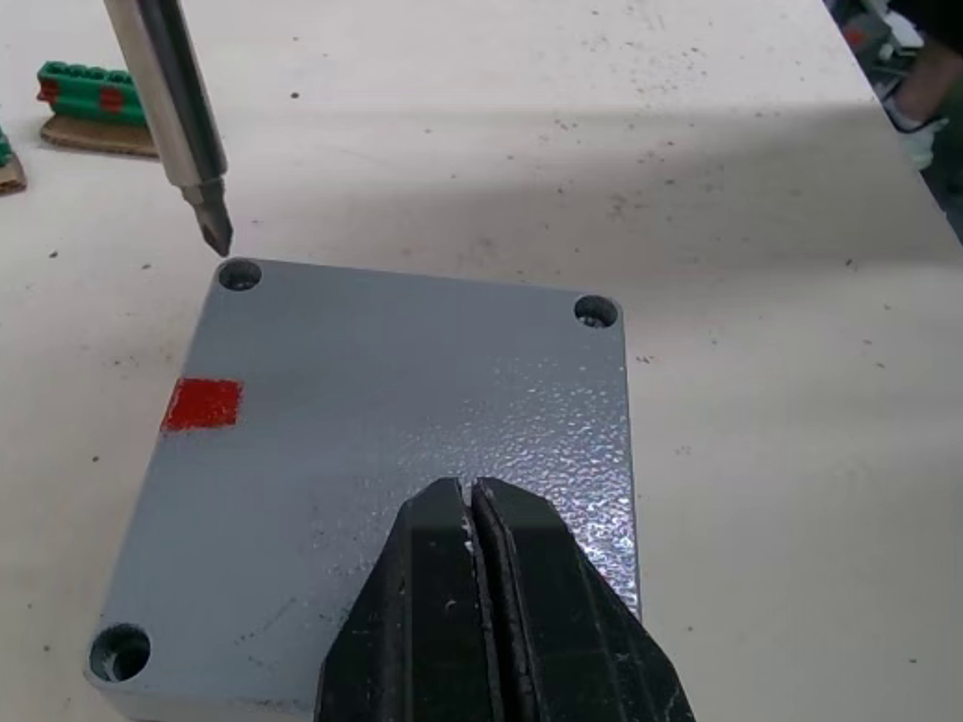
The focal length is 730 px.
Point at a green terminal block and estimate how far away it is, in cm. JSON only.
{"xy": [77, 91], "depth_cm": 22.2}
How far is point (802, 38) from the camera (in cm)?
28.6
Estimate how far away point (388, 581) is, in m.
0.078
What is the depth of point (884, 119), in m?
0.257
